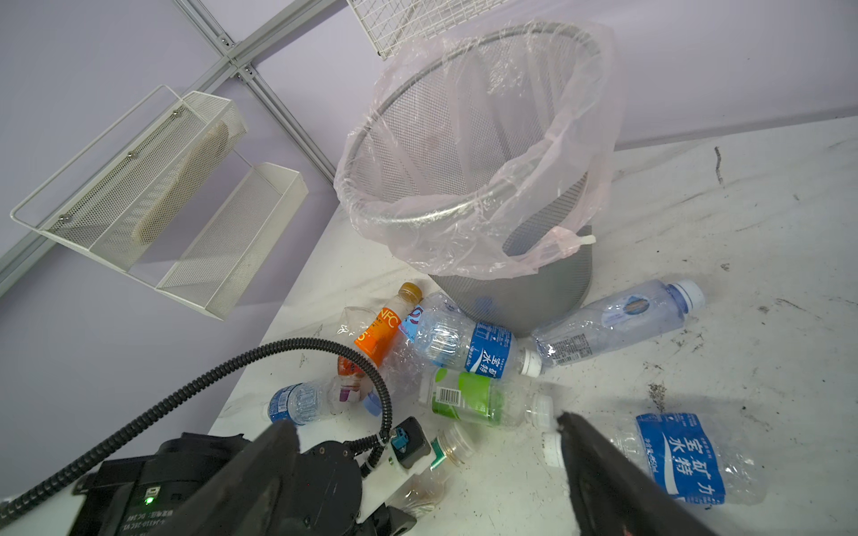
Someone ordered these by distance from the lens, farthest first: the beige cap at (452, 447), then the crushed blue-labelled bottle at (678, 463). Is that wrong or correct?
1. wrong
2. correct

2. correct

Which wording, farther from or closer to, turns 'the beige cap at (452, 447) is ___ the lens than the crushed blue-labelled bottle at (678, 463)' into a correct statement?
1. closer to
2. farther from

2. farther from

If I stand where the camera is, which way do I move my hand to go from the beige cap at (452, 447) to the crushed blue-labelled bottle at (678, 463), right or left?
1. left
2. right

2. right

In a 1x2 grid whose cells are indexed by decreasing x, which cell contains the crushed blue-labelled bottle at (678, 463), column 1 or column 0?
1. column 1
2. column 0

2. column 0

